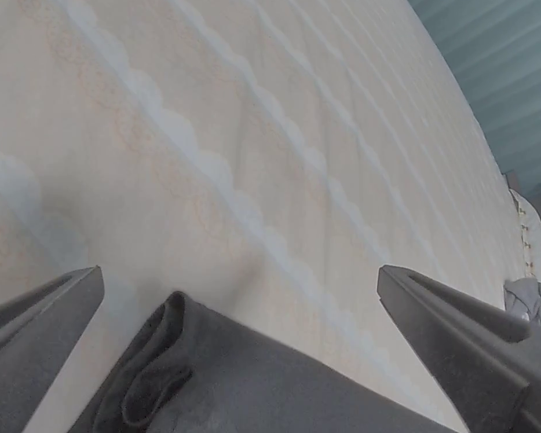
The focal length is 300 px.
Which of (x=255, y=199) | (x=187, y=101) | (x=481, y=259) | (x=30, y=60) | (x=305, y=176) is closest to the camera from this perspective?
(x=30, y=60)

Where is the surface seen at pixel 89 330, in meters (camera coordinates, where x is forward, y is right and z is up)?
(0.106, -0.068, -0.048)

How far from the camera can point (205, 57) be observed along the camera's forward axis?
16.9 cm

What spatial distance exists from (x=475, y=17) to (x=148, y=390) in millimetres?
1644

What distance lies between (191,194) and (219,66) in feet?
0.295

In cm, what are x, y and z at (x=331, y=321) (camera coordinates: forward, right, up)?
(20.4, 4.0, -7.0)

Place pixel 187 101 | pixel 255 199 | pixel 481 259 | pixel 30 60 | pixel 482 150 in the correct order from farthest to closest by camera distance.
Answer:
1. pixel 482 150
2. pixel 481 259
3. pixel 255 199
4. pixel 187 101
5. pixel 30 60

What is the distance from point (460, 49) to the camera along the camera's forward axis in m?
1.174

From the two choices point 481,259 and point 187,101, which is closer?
point 187,101

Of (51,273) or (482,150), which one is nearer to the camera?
(51,273)

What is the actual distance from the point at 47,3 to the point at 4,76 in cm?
5.0

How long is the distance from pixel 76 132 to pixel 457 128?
2.702 feet

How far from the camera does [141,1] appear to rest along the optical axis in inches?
5.52

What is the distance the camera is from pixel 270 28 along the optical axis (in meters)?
0.225

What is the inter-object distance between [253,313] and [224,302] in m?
0.020

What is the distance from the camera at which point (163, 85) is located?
0.145 metres

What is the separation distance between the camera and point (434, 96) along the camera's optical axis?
1.974 ft

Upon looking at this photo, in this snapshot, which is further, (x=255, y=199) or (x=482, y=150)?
(x=482, y=150)

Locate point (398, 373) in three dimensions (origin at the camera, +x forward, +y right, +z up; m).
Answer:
(0.254, 0.111, -0.141)

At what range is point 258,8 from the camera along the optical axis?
0.221m

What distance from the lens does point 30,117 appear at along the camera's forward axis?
0.097 metres

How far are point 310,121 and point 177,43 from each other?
0.121 meters

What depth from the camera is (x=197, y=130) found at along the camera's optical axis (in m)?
0.156
